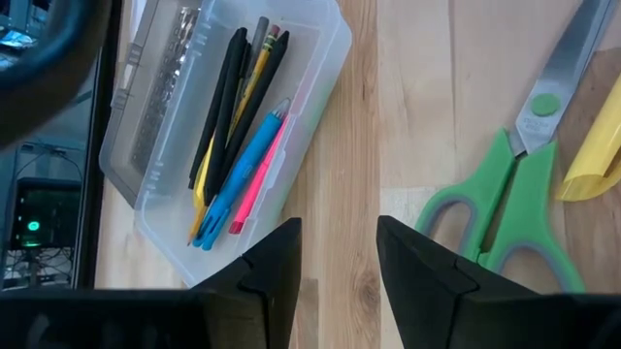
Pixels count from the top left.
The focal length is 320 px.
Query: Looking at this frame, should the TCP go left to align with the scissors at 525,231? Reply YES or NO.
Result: NO
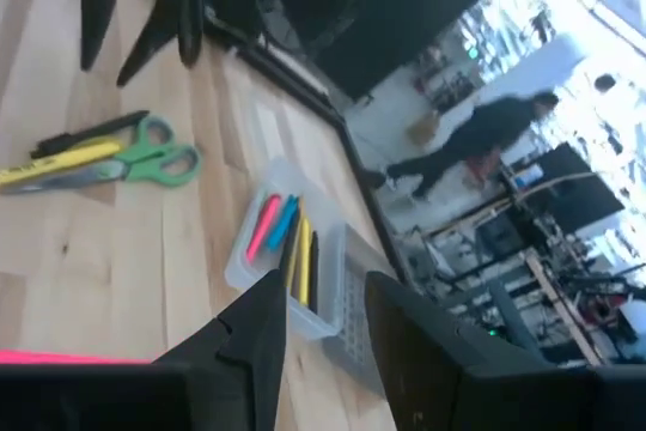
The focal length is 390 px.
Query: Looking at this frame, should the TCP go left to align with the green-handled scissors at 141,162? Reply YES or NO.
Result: YES
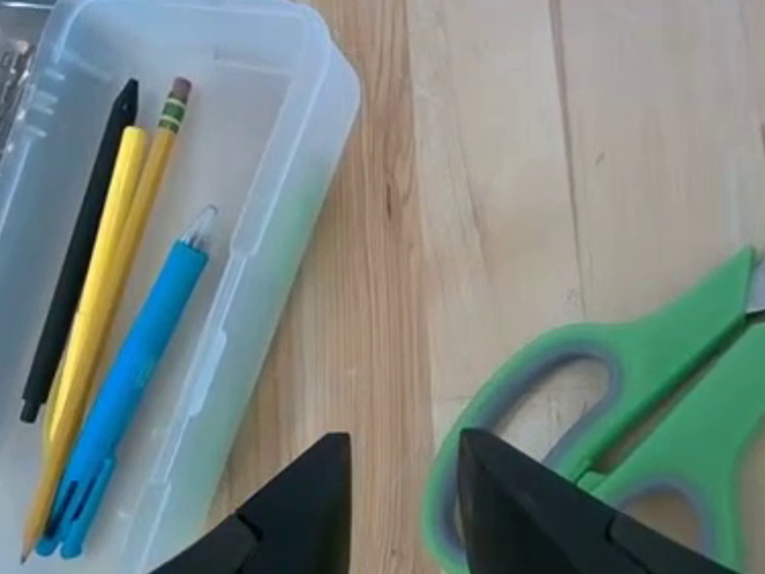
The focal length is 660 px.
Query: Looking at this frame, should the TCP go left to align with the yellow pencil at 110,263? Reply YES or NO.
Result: YES
